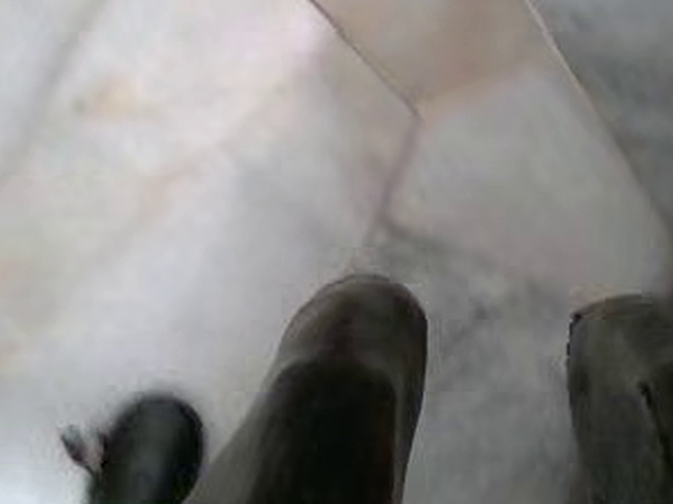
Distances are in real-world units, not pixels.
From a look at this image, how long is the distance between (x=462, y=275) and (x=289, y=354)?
1.952 feet

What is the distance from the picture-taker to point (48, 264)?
0.657 m

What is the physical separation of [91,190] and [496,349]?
0.318 metres

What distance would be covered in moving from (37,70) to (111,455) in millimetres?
275

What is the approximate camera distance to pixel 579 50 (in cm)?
67.6

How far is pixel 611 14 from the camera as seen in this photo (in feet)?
2.218

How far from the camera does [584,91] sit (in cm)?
67.7

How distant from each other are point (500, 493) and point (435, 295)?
0.162 m

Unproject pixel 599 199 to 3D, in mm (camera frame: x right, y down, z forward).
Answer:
(202, -41, 679)

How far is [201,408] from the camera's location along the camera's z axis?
66.8 centimetres

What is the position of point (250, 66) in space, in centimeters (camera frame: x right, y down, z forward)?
(-6.1, -13.4, 66.4)

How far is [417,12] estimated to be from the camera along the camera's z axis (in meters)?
0.669

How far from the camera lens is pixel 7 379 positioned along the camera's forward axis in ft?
2.147

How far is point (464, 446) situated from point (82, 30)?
41.0 cm

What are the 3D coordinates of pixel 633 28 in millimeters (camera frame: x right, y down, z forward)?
(228, -172, 677)

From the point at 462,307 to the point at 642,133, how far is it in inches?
7.64

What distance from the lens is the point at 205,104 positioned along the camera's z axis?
663 millimetres

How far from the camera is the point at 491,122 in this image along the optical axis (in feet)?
2.213
